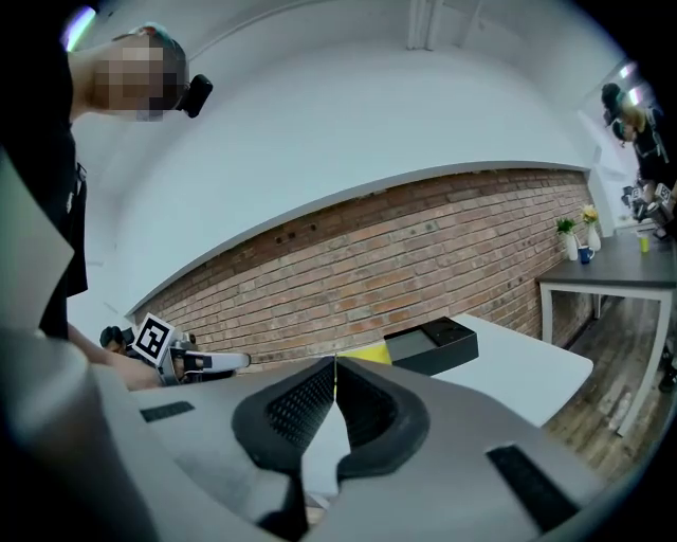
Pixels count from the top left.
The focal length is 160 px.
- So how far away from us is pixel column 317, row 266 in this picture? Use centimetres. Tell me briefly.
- The estimated depth of pixel column 317, row 266 from the camera is 75.5 cm.
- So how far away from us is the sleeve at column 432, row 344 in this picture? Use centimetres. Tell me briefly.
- The estimated depth of the sleeve at column 432, row 344 from the camera is 41.5 cm.
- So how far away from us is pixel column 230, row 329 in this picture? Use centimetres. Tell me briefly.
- The estimated depth of pixel column 230, row 329 from the camera is 82.1 cm.
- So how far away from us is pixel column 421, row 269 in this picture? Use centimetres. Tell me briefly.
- The estimated depth of pixel column 421, row 269 from the camera is 68.7 cm.
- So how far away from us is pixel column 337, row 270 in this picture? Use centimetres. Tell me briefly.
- The estimated depth of pixel column 337, row 270 from the camera is 74.1 cm.
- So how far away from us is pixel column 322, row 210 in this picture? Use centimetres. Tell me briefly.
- The estimated depth of pixel column 322, row 210 from the camera is 75.9 cm.
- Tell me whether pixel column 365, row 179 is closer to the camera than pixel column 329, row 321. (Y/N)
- Y
